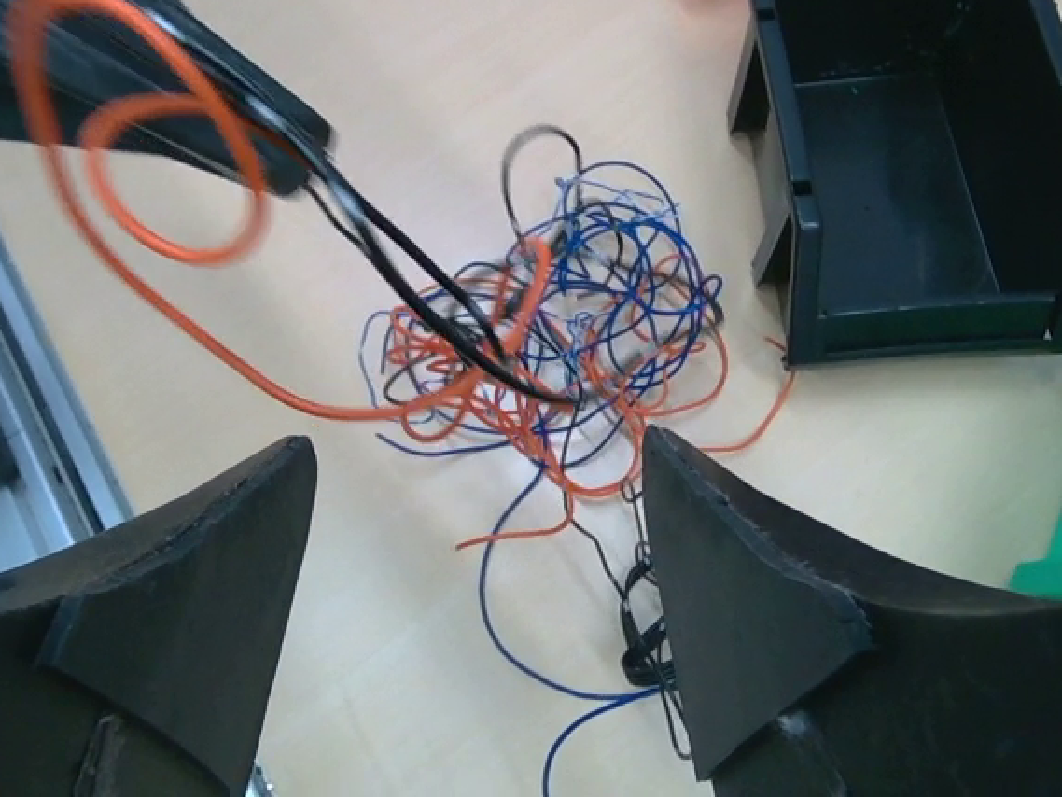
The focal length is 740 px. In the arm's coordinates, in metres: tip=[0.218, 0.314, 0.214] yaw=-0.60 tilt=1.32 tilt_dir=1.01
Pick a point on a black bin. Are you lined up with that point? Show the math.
Black bin: pixel (911, 101)
Spot straight below the gripper: (547, 585)
Error right in the image ≈ 0.199 m
Error up in the image ≈ 0.233 m
Image right, in the arm's axes = (cos(yaw), sin(yaw)) = (cos(-0.60), sin(-0.60)) = (0.825, -0.565)
Image up, in the arm's axes = (-sin(yaw), cos(yaw)) = (0.565, 0.825)
Move = error right × image right + error up × image up = 0.199 × (0.825, -0.565) + 0.233 × (0.565, 0.825) = (0.296, 0.080) m
Target = tip + move = (0.218, 0.314) + (0.296, 0.080) = (0.514, 0.394) m
Distance to move = √(0.296² + 0.080²) = 0.307 m
Lined up (within 0.02 m)? 0.307 ≥ 0.02, so no
